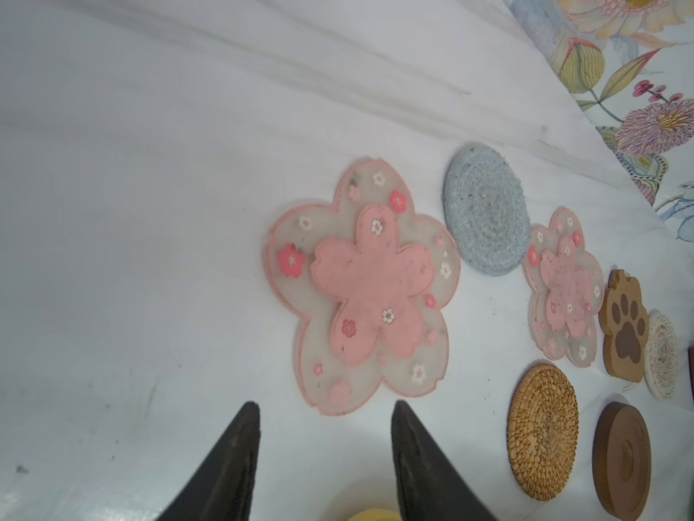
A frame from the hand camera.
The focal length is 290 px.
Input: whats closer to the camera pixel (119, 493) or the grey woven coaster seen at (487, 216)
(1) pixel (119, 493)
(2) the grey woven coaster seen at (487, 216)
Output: 1
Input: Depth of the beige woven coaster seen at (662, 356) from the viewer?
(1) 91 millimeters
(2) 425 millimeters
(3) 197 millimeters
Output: 2
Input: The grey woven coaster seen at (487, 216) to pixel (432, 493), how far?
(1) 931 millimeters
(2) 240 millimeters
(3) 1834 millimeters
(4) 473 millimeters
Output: 2
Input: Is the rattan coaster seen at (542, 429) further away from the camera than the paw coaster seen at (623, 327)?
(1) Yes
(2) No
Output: 2
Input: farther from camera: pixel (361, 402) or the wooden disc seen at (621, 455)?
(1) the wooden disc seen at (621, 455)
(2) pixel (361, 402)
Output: 1
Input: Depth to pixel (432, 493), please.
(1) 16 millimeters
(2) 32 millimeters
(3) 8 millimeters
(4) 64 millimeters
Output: 4
